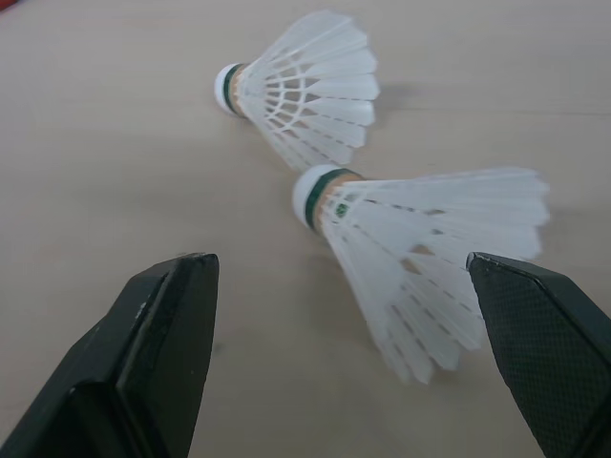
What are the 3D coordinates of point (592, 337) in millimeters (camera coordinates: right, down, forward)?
(47, 18, 61)

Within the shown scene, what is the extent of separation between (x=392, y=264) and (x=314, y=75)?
0.111m

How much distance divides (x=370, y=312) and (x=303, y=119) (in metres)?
0.106

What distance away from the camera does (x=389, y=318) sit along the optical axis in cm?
12.6

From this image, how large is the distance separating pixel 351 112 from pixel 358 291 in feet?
0.328

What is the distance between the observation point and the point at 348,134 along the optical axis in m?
0.188

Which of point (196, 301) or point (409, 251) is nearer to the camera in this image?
point (196, 301)

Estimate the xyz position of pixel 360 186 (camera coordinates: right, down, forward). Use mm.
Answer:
(19, -16, 138)

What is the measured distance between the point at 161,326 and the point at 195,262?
0.066 ft

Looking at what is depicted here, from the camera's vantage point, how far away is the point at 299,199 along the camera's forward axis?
154 mm

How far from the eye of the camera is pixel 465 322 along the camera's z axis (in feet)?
0.361

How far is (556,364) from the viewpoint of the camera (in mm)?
67

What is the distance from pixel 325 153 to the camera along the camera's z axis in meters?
0.187

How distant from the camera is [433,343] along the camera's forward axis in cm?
12.0

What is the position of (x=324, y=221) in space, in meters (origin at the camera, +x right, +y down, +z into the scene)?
(0.006, -0.003, 0.146)

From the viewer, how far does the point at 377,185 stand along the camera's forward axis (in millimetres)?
133

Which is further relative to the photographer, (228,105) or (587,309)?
(228,105)

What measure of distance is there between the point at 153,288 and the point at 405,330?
8.5cm

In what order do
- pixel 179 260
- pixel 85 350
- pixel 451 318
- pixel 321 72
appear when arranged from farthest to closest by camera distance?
pixel 321 72, pixel 451 318, pixel 179 260, pixel 85 350

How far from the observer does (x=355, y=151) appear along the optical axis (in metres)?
0.193

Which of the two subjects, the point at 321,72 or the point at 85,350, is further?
the point at 321,72

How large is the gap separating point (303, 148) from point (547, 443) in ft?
0.497

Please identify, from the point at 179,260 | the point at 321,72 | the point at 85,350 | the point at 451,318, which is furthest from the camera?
the point at 321,72
